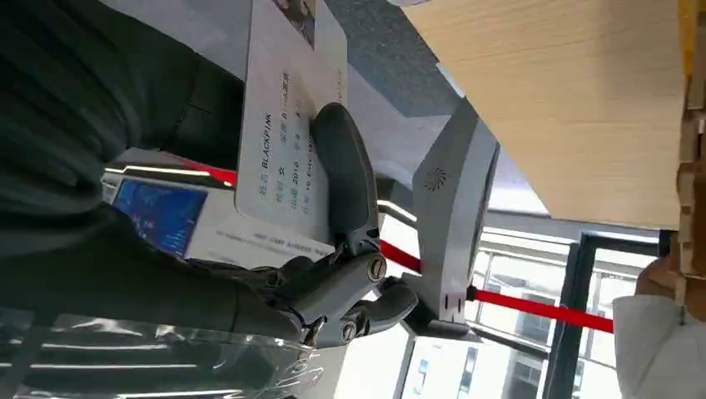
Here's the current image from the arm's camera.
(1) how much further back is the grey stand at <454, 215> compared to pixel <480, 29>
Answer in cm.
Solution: 99.7 centimetres
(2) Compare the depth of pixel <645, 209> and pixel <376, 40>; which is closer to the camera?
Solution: Pixel <645, 209>
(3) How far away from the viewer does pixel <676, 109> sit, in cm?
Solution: 24.4 centimetres
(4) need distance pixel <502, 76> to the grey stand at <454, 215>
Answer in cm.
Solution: 99.5 centimetres
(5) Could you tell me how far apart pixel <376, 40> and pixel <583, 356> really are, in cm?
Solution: 295.8 centimetres
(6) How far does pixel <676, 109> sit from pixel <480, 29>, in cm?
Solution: 14.9 centimetres
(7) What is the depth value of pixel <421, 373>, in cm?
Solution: 363.7 centimetres
